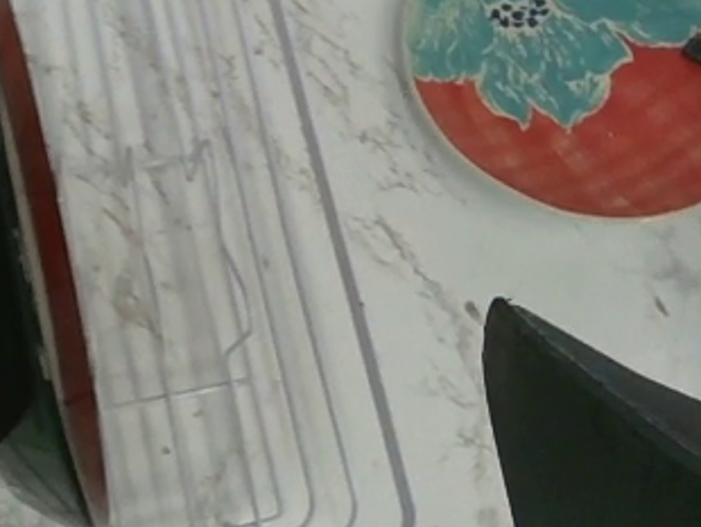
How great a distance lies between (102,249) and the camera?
0.416 metres

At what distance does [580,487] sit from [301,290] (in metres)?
0.340

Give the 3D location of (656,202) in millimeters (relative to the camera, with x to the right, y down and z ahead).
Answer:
(167, -34, 512)

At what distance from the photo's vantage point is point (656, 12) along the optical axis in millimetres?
549

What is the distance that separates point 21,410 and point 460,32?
37.8cm

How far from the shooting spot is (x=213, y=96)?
18.22 inches

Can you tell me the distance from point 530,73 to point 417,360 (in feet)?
0.597

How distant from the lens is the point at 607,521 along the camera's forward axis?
0.344ft

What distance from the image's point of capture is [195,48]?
466 millimetres

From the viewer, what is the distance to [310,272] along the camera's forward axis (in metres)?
0.461

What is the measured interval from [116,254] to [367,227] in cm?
13.7

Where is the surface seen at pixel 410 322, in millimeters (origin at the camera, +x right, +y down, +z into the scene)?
(30, 31, 477)

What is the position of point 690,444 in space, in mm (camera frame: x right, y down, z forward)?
(33, 18, 93)

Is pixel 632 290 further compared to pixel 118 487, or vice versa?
pixel 632 290

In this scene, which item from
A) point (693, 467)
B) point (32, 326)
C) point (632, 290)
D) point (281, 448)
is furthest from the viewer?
point (632, 290)

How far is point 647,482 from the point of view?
95 millimetres

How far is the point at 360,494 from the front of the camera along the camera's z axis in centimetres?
44.0

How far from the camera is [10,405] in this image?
21.5 centimetres

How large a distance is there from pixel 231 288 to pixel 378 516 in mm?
132

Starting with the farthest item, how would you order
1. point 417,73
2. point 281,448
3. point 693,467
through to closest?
point 417,73 → point 281,448 → point 693,467

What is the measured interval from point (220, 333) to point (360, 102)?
0.520 ft

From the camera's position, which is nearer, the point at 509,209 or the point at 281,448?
the point at 281,448
